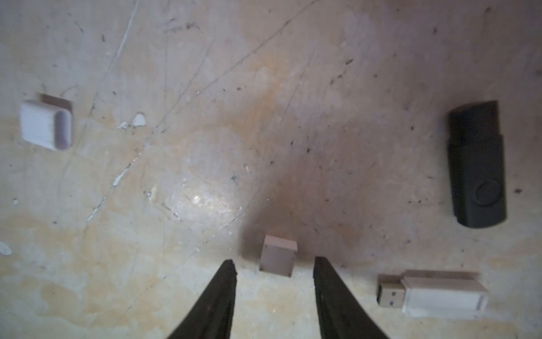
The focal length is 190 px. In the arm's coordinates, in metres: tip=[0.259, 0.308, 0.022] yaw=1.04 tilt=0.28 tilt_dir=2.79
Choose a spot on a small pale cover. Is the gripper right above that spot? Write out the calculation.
Small pale cover: at (277, 256)
Going straight down, the gripper lands at: (274, 266)
Offset right in the image ≈ 0.001 m
Offset up in the image ≈ 0.005 m
Image right, in the arm's axes = (cos(yaw), sin(yaw)) = (cos(1.04), sin(1.04)) = (0.506, 0.862)
Image up, in the arm's axes = (-sin(yaw), cos(yaw)) = (-0.862, 0.506)
Move = offset right · image right + offset up · image up = 0.001 · (0.506, 0.862) + 0.005 · (-0.862, 0.506) = (-0.004, 0.003) m
Target = tip + move = (0.259, 0.308) + (-0.004, 0.003) = (0.255, 0.311) m
Length of the move = √((-0.004)² + 0.003²) = 0.005 m
Lined up (within 0.02 m)? 0.005 < 0.02, so yes
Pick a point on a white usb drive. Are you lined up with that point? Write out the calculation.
White usb drive: at (431, 296)
Going straight down, the gripper lands at: (274, 266)
Offset right in the image ≈ 0.085 m
Offset up in the image ≈ -0.015 m
Image right, in the arm's axes = (cos(yaw), sin(yaw)) = (cos(1.04), sin(1.04)) = (0.506, 0.862)
Image up, in the arm's axes = (-sin(yaw), cos(yaw)) = (-0.862, 0.506)
Move = offset right · image right + offset up · image up = 0.085 · (0.506, 0.862) + (-0.015) · (-0.862, 0.506) = (0.056, 0.066) m
Target = tip + move = (0.259, 0.308) + (0.056, 0.066) = (0.315, 0.374) m
Length of the move = √(0.056² + 0.066²) = 0.087 m
Lined up (within 0.02 m)? 0.087 ≥ 0.02, so no
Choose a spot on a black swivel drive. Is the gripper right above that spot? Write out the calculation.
Black swivel drive: at (477, 167)
Going straight down, the gripper lands at: (274, 266)
Offset right in the image ≈ 0.090 m
Offset up in the image ≈ 0.053 m
Image right, in the arm's axes = (cos(yaw), sin(yaw)) = (cos(1.04), sin(1.04)) = (0.506, 0.862)
Image up, in the arm's axes = (-sin(yaw), cos(yaw)) = (-0.862, 0.506)
Move = offset right · image right + offset up · image up = 0.090 · (0.506, 0.862) + 0.053 · (-0.862, 0.506) = (0.000, 0.104) m
Target = tip + move = (0.259, 0.308) + (0.000, 0.104) = (0.259, 0.412) m
Length of the move = √(0.000² + 0.104²) = 0.104 m
Lined up (within 0.02 m)? 0.104 ≥ 0.02, so no
